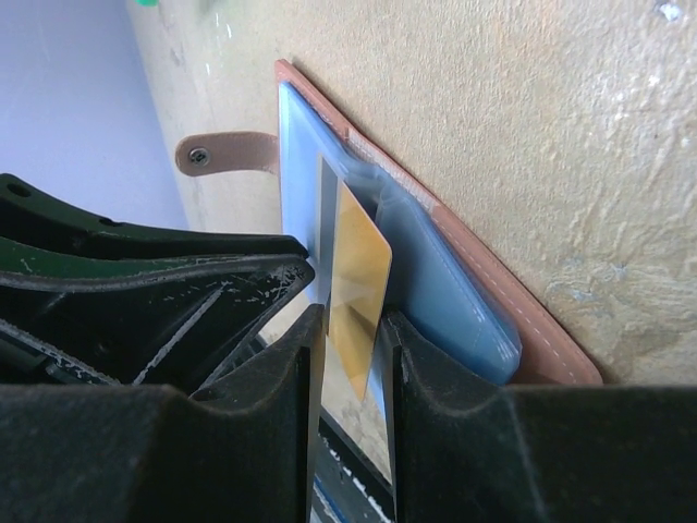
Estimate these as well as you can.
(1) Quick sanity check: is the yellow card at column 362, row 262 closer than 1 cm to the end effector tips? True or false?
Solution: false
